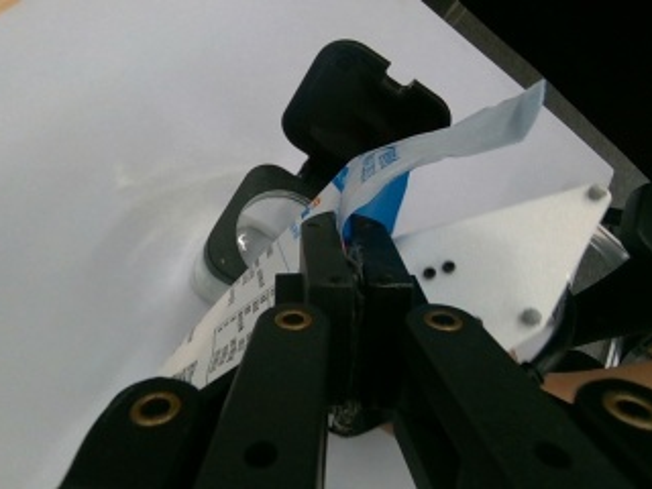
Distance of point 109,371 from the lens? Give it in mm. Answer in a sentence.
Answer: From the viewpoint of this photo, point 109,371 is 261mm away.
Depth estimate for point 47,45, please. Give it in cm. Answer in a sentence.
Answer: The estimated depth of point 47,45 from the camera is 30.6cm.
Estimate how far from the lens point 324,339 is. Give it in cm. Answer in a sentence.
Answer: The camera sees point 324,339 at a depth of 7.1cm.
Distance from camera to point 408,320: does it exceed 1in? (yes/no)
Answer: yes
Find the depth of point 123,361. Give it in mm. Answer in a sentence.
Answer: Relative to the camera, point 123,361 sits at a depth of 265mm.
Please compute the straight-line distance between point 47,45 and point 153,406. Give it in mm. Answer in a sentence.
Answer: The direct distance between point 47,45 and point 153,406 works out to 349mm.
